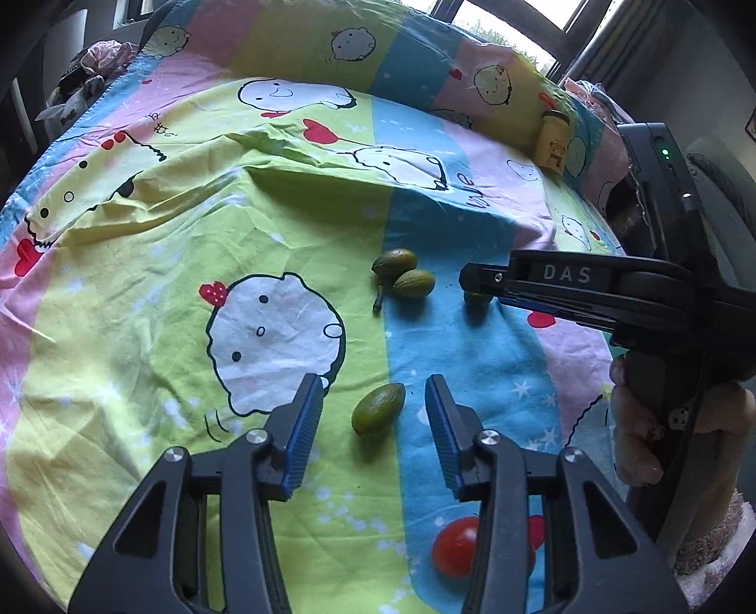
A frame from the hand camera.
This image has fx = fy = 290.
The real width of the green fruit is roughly 18 mm.
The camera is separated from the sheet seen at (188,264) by 116 mm.
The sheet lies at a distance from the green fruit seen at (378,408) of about 112 mm.
